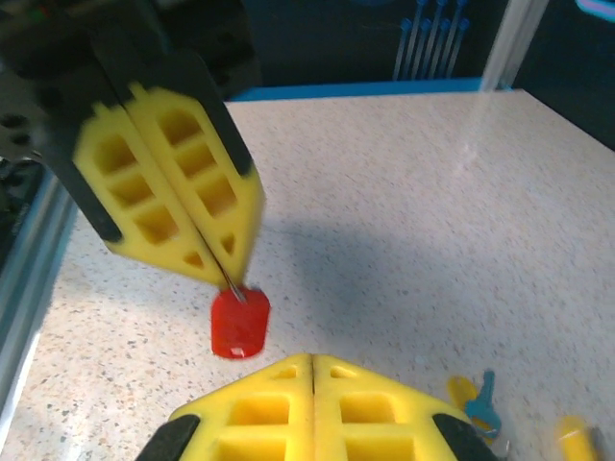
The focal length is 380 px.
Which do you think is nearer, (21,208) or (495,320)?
(495,320)

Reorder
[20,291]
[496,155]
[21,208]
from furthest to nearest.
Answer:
[496,155]
[21,208]
[20,291]

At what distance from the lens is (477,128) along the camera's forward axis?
0.56 m

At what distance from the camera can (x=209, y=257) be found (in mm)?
116

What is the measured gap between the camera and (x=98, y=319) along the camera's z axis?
295 mm

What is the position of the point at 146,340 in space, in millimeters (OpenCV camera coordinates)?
(-124, 81, 285)

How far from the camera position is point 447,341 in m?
0.30

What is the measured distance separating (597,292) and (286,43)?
0.54m

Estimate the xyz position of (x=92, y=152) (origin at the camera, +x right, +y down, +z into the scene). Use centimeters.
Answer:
(-6.1, -2.3, 10.5)

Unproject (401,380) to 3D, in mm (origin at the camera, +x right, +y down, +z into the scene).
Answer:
(67, 107, 273)

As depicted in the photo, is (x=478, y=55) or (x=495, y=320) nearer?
(x=495, y=320)

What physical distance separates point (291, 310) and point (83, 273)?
0.610 feet

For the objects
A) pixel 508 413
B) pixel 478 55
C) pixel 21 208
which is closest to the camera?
pixel 508 413

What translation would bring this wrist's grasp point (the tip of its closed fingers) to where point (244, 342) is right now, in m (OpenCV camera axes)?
(-0.024, 0.003, 0.037)

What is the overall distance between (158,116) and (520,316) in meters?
0.33

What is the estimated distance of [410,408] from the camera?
0.213 ft

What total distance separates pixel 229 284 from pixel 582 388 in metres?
0.29

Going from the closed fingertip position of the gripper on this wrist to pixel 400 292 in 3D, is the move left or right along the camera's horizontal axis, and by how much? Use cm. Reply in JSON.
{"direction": "right", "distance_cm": 7.9}

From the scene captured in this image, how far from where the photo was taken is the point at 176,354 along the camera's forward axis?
27.8 cm

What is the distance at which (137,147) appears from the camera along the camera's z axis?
0.11 metres

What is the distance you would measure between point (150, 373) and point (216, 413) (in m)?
0.23

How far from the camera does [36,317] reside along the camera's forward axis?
295 millimetres

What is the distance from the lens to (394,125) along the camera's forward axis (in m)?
0.56

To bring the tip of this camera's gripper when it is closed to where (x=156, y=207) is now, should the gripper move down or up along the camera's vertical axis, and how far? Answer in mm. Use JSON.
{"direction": "up", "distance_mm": 42}

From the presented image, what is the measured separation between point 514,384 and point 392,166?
0.28m

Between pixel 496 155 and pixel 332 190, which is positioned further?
pixel 496 155

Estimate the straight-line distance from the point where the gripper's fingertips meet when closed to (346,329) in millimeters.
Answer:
215
